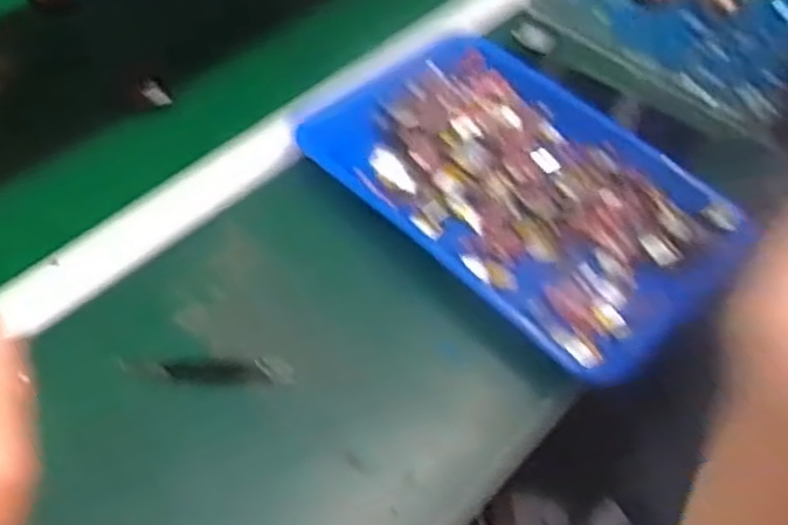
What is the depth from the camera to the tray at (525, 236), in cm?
73.7
